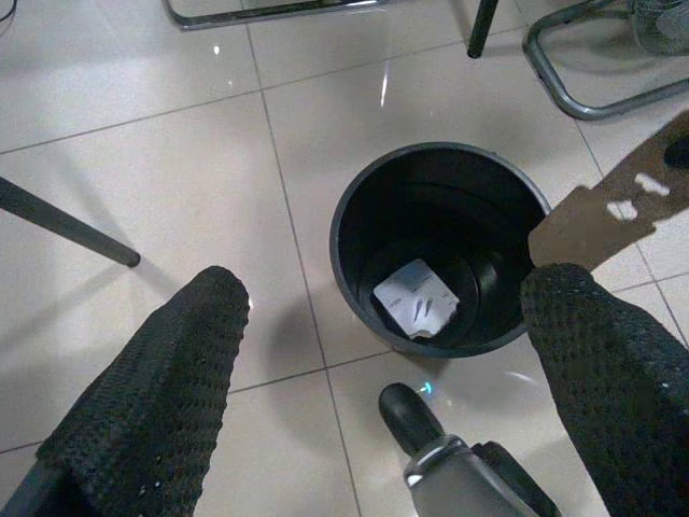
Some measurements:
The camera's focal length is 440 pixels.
Any idea how far the white crumpled paper near (417, 299) is from the surface at (108, 379)? Roughly is fine.

roughly 635 mm

In this image, is the surface at (108, 379) over 45 mm away from the camera?

yes

camera to the surface at (631, 96) distance pls
Roughly is fine.

roughly 823 mm

